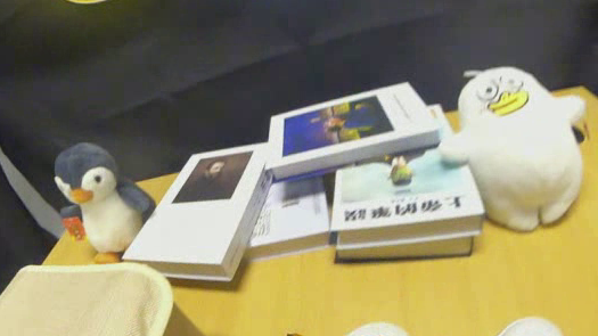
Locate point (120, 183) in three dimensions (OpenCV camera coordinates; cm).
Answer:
(-28.2, 2.7, 54.5)

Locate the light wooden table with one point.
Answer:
(589,273)

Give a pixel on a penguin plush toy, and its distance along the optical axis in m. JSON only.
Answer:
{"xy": [99, 198], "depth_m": 0.513}

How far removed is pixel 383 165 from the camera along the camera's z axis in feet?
1.601

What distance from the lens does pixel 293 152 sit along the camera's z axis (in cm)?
52.8

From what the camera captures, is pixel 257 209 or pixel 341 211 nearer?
pixel 341 211

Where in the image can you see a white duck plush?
[519, 149]

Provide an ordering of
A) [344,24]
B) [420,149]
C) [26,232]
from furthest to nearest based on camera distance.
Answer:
[26,232] → [344,24] → [420,149]

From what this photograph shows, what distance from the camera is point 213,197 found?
544 mm

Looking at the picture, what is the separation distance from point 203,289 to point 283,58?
51.0cm

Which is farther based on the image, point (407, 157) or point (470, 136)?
point (407, 157)

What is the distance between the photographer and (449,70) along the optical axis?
677 mm

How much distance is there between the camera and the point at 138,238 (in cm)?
50.2

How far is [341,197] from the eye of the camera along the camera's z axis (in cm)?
45.3

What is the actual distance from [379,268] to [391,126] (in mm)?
216

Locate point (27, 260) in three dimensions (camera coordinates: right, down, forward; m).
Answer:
(-0.839, 0.332, 0.917)

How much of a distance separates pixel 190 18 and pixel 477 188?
2.003 ft

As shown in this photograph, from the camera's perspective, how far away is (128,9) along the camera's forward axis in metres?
0.659

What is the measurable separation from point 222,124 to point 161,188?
0.215 m

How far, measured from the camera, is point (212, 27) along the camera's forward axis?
0.683m
